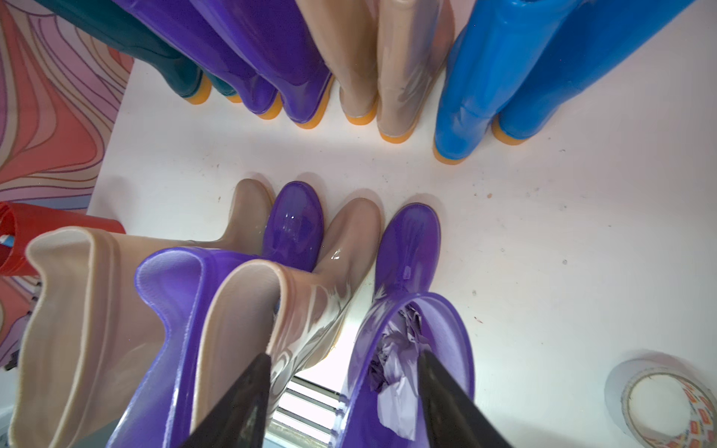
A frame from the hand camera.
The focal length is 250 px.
If the gripper's shell got scuffed by the glossy purple rubber boot at <170, 17>, which side, right or left in the camera's view, would the scuff least likely be on?
Answer: right
Always grabbing the leftmost remaining item in view, which of the purple rain boot at <262, 28> or the paper-stuffed beige rubber boot at <93, 339> gets picked second?
Answer: the purple rain boot
Going to the purple rain boot at <262, 28> and then back again, does the gripper move leftward first, in the camera's view?
Answer: yes
If the robot pushed the tape roll at <636, 370> sideways toward the paper-stuffed beige rubber boot at <93, 339>, would it push to the right or left, as seen by the camera?
Answer: left
Which of the glossy purple rubber boot at <170, 17> or the tape roll at <636, 370> survives longer if the picture is cropped downward from its top?
Answer: the tape roll
Which gripper side, left or right, should face the glossy purple rubber boot at <170, 17> for a sideways push, as the camera sees it?
Answer: left
